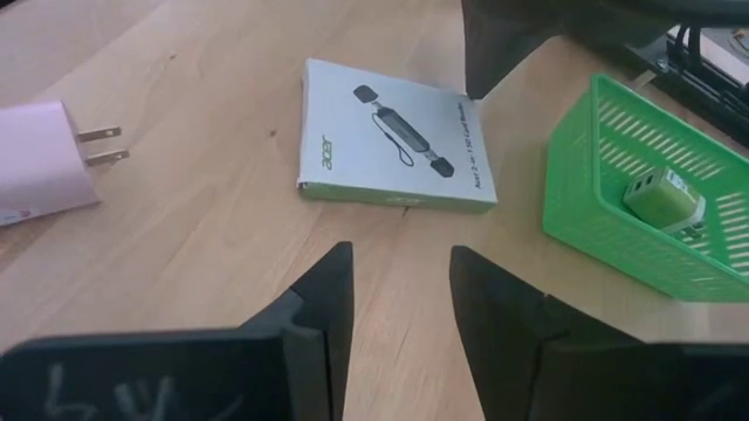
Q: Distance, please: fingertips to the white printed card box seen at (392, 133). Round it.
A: approx. 13 centimeters
